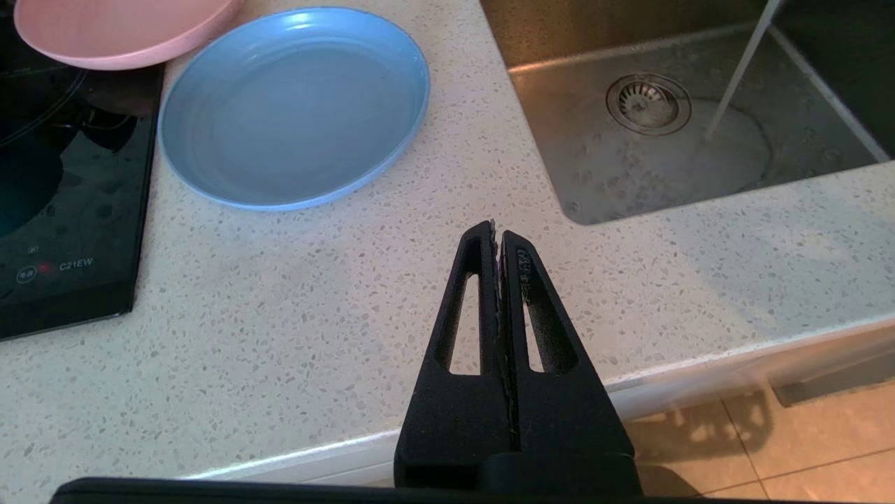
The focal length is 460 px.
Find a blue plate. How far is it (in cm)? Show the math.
Location: (294, 104)
Edge pixels: (159, 138), (429, 81)
Apparent size = √((429 - 159)² + (138 - 81)²) = 276 px
Real size ≈ 20.8 cm
Distance from the camera = focal length · real size / apparent size = 460 · 20.8 / 276 = 34.7 cm
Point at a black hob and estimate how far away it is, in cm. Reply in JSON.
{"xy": [63, 211], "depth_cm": 32.7}
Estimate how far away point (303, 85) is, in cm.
38.5
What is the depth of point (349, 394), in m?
0.258
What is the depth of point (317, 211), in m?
0.320
